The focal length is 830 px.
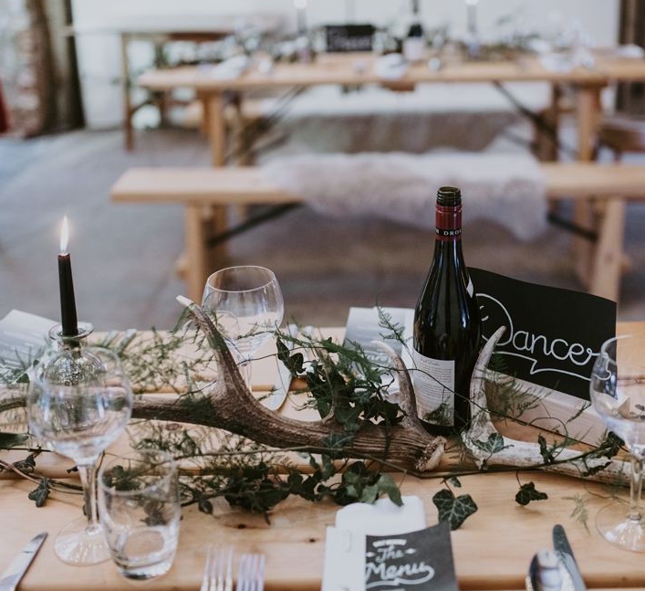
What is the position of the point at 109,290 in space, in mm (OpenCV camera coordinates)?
(-897, -19, 3511)

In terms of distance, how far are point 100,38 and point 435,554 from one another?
6.38 metres

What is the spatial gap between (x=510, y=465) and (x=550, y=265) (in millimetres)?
2774

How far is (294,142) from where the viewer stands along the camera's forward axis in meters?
4.39

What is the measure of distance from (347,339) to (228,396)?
36 cm

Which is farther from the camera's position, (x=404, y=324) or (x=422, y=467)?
(x=404, y=324)

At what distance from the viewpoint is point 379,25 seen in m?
6.14

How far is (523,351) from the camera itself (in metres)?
1.13

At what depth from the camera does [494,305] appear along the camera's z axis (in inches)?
45.6

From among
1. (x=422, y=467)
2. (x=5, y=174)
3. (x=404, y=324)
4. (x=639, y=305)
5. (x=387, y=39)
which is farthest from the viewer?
(x=5, y=174)

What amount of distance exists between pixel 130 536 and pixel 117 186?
247 cm

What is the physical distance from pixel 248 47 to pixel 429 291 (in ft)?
10.6

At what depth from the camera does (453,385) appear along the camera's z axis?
1.09 m

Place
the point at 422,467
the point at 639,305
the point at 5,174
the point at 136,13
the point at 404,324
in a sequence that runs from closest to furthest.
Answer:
the point at 422,467, the point at 404,324, the point at 639,305, the point at 5,174, the point at 136,13

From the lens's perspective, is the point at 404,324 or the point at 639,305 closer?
the point at 404,324

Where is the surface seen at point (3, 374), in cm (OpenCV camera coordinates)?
(-45, 11, 117)

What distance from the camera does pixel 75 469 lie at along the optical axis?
1.07 m

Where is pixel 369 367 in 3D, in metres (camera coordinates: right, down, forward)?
(0.06, 0.09, 1.03)

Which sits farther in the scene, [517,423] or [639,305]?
[639,305]

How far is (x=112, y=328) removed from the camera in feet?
10.2

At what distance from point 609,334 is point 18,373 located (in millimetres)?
801

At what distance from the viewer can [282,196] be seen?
305 centimetres

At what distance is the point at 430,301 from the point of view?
1171mm
